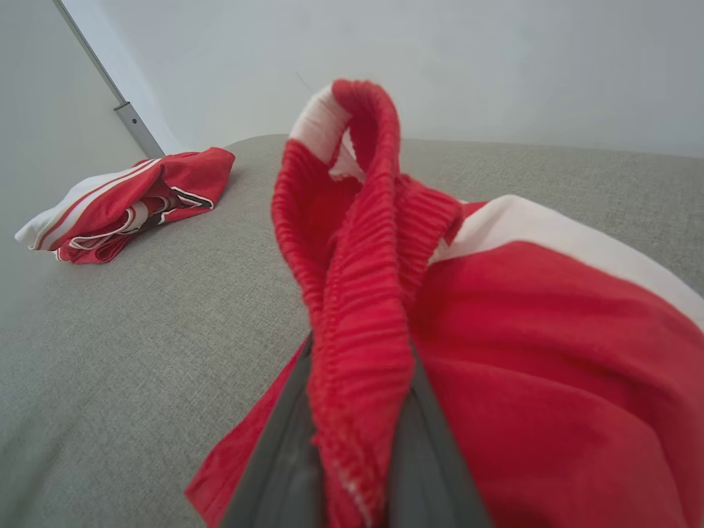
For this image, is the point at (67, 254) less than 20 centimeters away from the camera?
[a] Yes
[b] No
[b] No
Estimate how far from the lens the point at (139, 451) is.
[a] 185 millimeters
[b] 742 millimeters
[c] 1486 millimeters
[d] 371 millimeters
[a] 185 millimeters
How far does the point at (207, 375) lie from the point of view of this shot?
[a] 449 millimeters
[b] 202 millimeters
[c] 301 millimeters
[b] 202 millimeters
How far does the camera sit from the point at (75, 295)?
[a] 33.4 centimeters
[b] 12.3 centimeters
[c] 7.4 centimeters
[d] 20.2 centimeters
[a] 33.4 centimeters
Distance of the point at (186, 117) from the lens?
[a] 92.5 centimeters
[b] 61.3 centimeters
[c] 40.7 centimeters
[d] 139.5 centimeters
[a] 92.5 centimeters
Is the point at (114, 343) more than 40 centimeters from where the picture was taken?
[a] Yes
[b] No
[b] No
